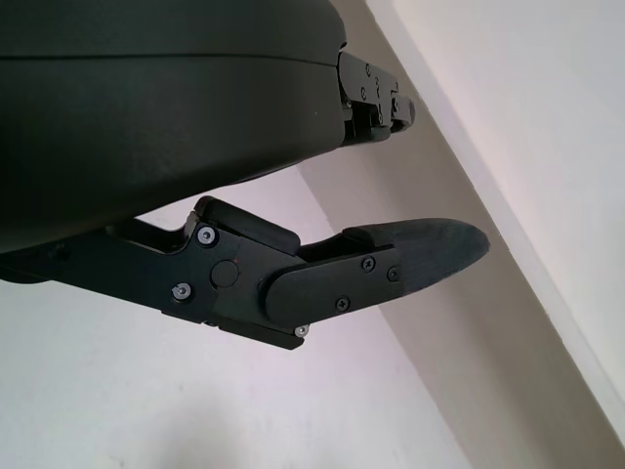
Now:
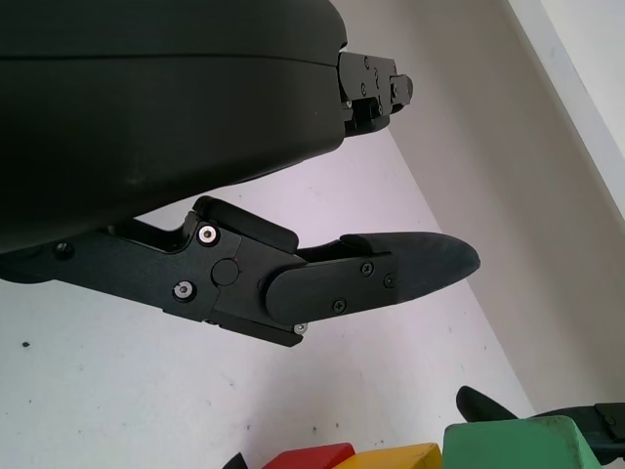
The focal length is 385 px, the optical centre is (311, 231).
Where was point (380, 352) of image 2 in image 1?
[291, 397]
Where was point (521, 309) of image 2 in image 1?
[434, 332]
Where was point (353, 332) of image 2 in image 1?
[262, 382]
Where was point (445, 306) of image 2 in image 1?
[361, 338]
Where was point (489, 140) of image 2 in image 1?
[393, 178]
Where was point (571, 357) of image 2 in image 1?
[480, 372]
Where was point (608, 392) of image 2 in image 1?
[512, 400]
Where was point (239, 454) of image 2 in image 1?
out of view
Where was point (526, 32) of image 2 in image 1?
[415, 85]
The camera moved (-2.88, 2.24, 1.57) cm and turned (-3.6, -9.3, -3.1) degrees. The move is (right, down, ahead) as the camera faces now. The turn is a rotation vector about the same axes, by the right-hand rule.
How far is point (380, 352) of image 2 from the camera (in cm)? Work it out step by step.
In image 1: (291, 397)
Lens distortion: small
Corrected for the turn = (291, 397) rotated by (3.6, 9.3, 3.1) degrees = (345, 370)
Parallax in x = 345 - 380 = -35 px
Pixels from centre = 345 - 311 = 34 px
Depth = (focal length · move right - pixels from centre · move ahead) / parallax = (385 · (-2.88) - 34 · 1.57) / (-35) = (-1108.8 - 53.38) / (-35) = -1162.18 / (-35) = 33.2 cm
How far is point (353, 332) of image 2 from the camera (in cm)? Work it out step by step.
In image 1: (262, 382)
Lens distortion: small
Corrected for the turn = (262, 382) rotated by (3.6, 9.3, 3.1) degrees = (318, 352)
Parallax in x = 318 - 353 = -35 px
Pixels from centre = 318 - 311 = 7 px
Depth = (focal length · move right - pixels from centre · move ahead) / parallax = (385 · (-2.88) - 7 · 1.57) / (-35) = (-1108.8 - 10.99) / (-35) = -1119.79 / (-35) = 32.0 cm
